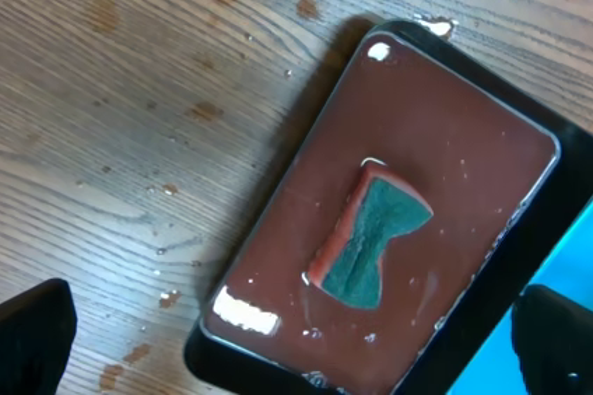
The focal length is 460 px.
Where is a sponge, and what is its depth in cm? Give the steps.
Position in the image: (388, 210)
Opposite edges: (334, 296), (403, 179)
Size in the image = √((403 - 334)² + (296 - 179)²) = 136 px
Physical size ≈ 9.9 cm
Depth = focal length · physical size / size in the image = 460 · 9.9 / 136 = 33.5 cm
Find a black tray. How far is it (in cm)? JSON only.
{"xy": [220, 364], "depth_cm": 32.9}
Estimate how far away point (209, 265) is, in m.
0.328
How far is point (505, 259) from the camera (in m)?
0.340
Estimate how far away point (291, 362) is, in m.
0.350
